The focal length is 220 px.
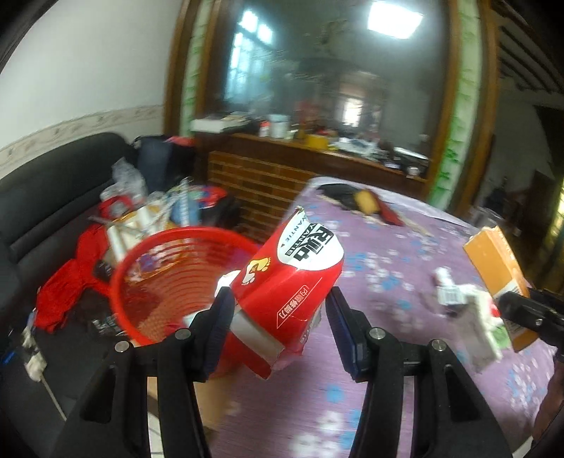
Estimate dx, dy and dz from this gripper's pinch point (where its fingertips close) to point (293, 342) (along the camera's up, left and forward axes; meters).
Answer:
(-0.022, -0.007, -0.025)

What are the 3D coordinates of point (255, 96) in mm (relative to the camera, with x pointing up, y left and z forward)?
(771, 138, 1016)

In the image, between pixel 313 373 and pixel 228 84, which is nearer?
pixel 313 373

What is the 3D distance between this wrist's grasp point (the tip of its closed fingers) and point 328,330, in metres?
0.150

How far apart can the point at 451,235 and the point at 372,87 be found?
0.778 m

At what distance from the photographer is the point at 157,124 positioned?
1220 mm

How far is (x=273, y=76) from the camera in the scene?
36.77 inches

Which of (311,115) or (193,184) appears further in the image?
(193,184)

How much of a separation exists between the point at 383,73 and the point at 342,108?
308 mm

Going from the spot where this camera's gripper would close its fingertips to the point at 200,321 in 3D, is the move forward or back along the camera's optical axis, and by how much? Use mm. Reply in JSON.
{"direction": "back", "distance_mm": 48}

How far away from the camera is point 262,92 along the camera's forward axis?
3.268ft

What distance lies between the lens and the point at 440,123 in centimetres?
69.5

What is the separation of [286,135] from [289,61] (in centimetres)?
44.1

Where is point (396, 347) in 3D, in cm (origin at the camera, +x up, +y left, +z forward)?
(-4.1, -4.2, 6.3)

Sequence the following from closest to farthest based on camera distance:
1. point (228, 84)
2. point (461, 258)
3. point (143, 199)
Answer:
point (461, 258), point (143, 199), point (228, 84)

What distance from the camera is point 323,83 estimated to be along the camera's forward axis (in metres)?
0.876

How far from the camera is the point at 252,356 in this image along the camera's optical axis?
0.350ft

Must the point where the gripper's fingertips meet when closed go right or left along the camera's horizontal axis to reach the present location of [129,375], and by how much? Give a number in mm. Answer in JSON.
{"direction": "left", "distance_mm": 50}

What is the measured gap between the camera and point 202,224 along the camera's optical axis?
2.866 feet

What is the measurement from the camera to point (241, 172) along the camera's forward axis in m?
1.047

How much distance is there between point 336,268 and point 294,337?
0.140ft

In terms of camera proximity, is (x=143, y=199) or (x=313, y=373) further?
(x=143, y=199)

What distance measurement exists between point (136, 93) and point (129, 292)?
1.416 meters

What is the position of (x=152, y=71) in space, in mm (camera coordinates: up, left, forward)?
(1094, 850, 937)

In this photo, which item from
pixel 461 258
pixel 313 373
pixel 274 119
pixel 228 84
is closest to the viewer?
pixel 313 373

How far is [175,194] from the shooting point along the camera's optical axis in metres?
0.943

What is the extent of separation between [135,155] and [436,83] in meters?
1.577
